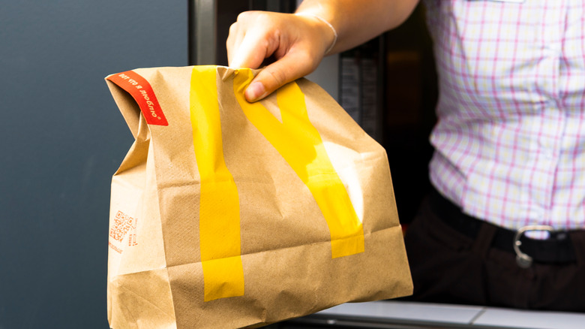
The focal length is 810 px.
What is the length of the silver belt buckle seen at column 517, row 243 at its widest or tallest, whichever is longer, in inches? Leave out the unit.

1.9

